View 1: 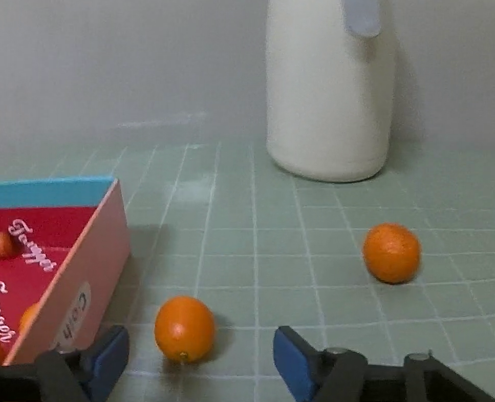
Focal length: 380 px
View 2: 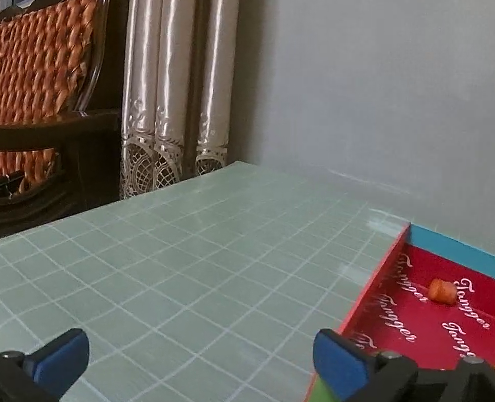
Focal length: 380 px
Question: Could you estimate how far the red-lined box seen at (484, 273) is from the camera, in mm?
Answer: 303mm.

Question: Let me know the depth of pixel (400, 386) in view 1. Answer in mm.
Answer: 83mm.

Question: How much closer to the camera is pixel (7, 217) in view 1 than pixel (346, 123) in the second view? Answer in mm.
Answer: 374mm.

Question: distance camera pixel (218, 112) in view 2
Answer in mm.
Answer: 664mm.

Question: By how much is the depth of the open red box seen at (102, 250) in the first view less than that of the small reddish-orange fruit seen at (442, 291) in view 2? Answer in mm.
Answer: 107mm.

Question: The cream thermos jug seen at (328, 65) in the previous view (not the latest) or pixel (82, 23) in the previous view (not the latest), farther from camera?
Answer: Pixel (82, 23) in the previous view (not the latest).

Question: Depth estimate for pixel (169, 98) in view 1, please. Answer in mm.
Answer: 477mm.

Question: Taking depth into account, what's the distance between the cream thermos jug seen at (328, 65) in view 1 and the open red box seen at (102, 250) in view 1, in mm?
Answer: 231mm.

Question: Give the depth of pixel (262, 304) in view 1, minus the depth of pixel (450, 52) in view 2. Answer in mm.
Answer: -283mm.

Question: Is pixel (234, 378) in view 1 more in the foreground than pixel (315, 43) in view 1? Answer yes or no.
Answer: Yes.

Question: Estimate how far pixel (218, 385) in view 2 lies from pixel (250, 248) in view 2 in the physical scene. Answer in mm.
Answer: 183mm.

